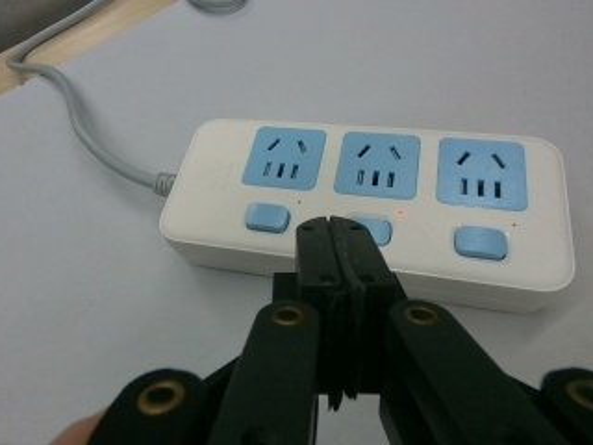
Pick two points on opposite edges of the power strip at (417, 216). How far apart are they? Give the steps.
True span ≈ 16.4 cm
Edge pixels: (169, 200), (570, 227)
Span in pixels = √((570 - 169)² + (227 - 200)²) = 402 px
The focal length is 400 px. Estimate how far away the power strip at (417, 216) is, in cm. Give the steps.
Depth = focal length · true span / span in pixels = 400 · 16.4 / 402 = 16.3 cm
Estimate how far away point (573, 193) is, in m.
0.188
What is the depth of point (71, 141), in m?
0.254
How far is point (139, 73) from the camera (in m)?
0.278
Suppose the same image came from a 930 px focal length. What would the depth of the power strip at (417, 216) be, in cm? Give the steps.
Depth = focal length · true span / span in pixels = 930 · 16.4 / 402 = 37.9 cm
